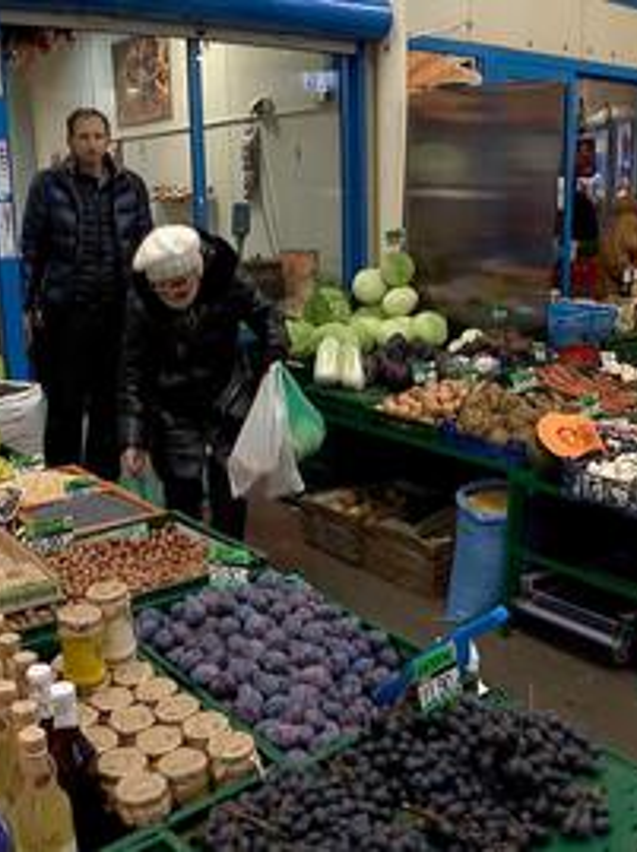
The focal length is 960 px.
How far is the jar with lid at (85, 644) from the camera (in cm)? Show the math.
Edges: (79, 600), (85, 690)
True size ≈ 17.9 cm
Size in the image = √((85 − 79)² + (690 − 600)²) = 90 px
Depth = focal length × true size ÷ size in the image = 960 × 17.9 ÷ 90 = 190.9 cm
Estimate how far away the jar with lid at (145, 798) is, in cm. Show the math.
Edges: (112, 797), (171, 797)
True size ≈ 9.9 cm
Size in the image = 171 − 112 = 59 px
Depth = focal length × true size ÷ size in the image = 960 × 9.9 ÷ 59 = 161.1 cm
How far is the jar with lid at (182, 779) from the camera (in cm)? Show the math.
Edges: (173, 749), (199, 796)
True size ≈ 9.3 cm
Size in the image = √((199 − 173)² + (796 − 749)²) = 54 px
Depth = focal length × true size ÷ size in the image = 960 × 9.3 ÷ 54 = 165.3 cm
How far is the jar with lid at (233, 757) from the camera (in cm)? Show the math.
Edges: (209, 762), (256, 748)
True size ≈ 8.8 cm
Size in the image = √((256 − 209)² + (762 − 748)²) = 49 px
Depth = focal length × true size ÷ size in the image = 960 × 8.8 ÷ 49 = 172.4 cm
